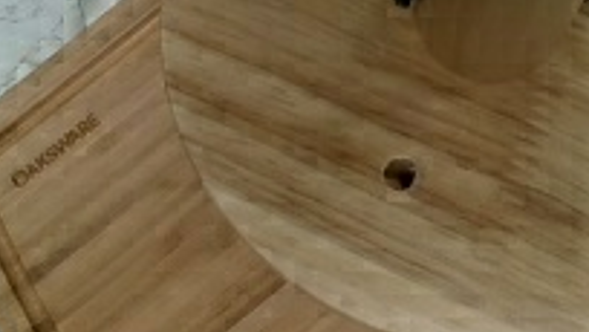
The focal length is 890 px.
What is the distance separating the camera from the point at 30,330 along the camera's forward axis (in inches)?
16.04

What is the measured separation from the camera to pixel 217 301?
0.39 meters

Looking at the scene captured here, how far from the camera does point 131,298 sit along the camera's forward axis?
400 mm

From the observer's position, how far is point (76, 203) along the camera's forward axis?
0.41 m

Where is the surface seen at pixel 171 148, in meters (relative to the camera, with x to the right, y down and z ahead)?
(-0.056, -0.008, 0.411)

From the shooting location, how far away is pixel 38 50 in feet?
1.49

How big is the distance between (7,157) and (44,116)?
0.03m

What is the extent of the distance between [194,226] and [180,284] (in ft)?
0.09

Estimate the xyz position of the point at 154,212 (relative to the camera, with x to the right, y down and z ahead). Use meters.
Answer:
(-0.063, 0.021, 0.407)

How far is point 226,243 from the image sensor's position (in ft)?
1.30

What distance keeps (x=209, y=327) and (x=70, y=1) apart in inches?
7.25

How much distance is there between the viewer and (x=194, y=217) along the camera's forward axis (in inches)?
15.85

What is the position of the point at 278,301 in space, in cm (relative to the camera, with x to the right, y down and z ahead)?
(-0.7, 5.9, 38.8)

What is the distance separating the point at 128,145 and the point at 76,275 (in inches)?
2.49

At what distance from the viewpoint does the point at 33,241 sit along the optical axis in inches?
16.35

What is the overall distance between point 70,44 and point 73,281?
11.4cm

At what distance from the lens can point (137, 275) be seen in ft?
1.32
